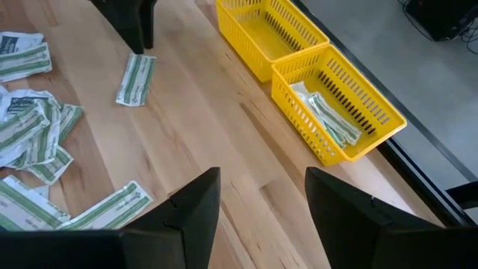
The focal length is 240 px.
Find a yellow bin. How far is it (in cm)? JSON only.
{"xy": [317, 66], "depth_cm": 36.5}
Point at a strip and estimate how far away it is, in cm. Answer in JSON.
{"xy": [116, 209], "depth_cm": 24.0}
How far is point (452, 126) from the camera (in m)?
1.62
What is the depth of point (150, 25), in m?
0.34
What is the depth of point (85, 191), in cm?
24.4
